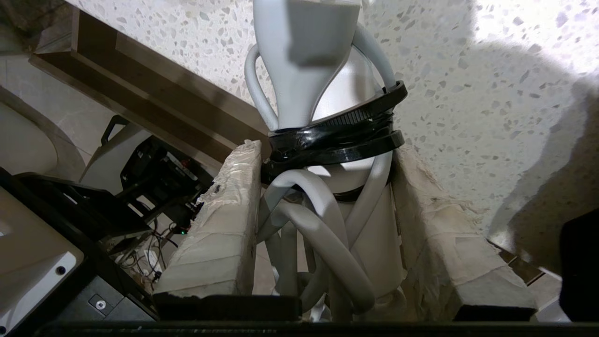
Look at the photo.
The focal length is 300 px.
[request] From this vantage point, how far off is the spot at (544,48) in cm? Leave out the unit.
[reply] 14.0
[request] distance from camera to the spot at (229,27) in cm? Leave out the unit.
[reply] 17.4
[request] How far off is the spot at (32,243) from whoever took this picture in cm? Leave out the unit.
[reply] 36.7
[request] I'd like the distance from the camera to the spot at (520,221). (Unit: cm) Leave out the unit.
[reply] 17.3
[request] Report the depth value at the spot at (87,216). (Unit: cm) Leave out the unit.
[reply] 51.0
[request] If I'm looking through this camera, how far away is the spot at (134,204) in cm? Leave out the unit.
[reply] 86.1
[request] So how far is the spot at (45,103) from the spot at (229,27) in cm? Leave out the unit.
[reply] 153.1
